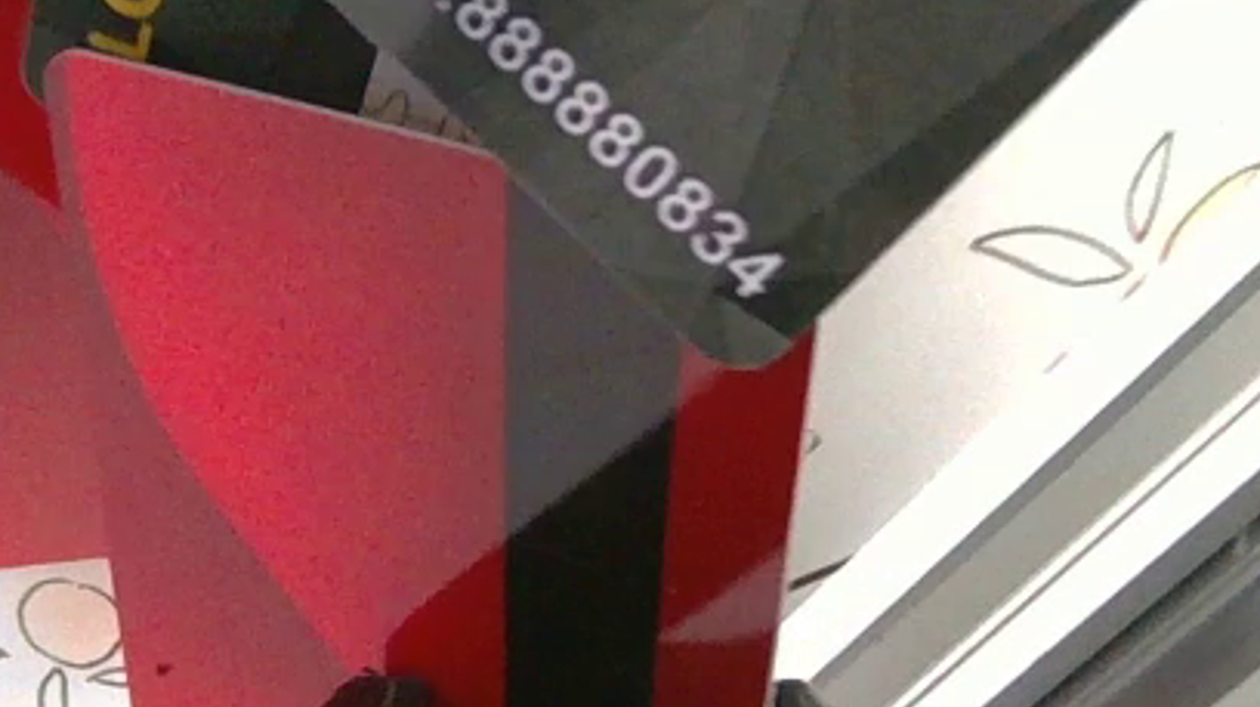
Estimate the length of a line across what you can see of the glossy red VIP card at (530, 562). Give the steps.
Actual span ≈ 5.0 cm
Edge pixels: (113, 511), (775, 593)
Span in pixels = sqrt((775 - 113)^2 + (593 - 511)^2) = 667 px
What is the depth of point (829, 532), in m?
0.100
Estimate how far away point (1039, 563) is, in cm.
12.1
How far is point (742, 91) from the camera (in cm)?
6.8
